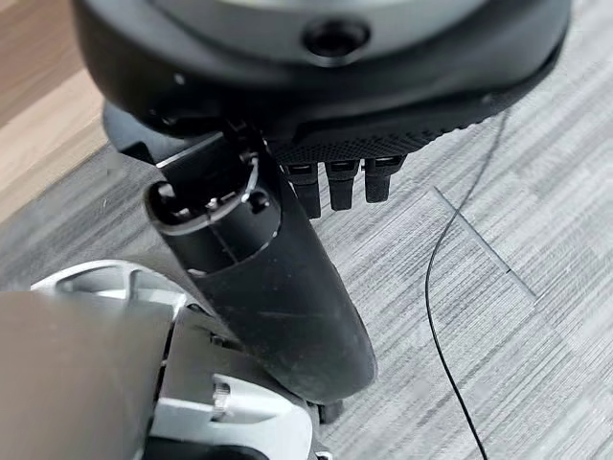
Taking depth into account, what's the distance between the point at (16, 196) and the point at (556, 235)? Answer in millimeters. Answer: It's about 1055 mm.
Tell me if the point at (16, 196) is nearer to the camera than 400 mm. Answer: Nope.
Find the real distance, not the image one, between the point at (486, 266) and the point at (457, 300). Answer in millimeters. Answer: Estimated: 89 mm.
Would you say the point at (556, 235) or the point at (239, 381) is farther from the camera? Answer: The point at (556, 235), by depth.
